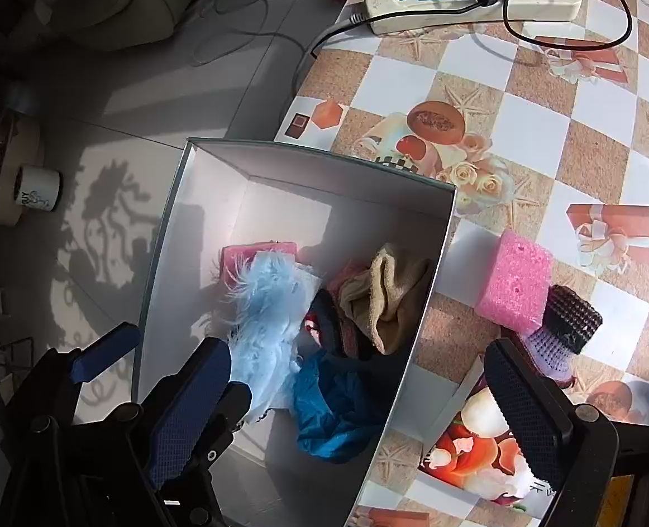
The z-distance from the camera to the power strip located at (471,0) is two hundred twenty-nine millimetres.
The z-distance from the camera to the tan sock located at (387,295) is two hundred three millimetres.
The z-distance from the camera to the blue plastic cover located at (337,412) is two hundred thirty-one millimetres.
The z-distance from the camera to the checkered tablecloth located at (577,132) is two hundred twenty-five millimetres.
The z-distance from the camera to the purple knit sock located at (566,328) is one hundred eighty-nine millimetres.
